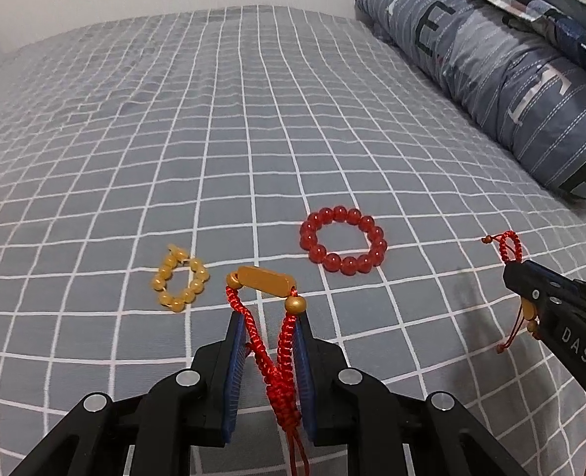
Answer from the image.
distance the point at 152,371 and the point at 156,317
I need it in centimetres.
Roughly 3.9 cm in a straight line.
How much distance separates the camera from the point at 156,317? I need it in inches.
Roughly 7.2 in from the viewpoint.
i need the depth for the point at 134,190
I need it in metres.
0.267 m.
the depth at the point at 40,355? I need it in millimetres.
I'd estimate 142 mm.
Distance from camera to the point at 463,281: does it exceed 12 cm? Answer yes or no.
yes
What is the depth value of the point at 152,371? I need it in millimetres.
It's roughly 157 mm from the lens.
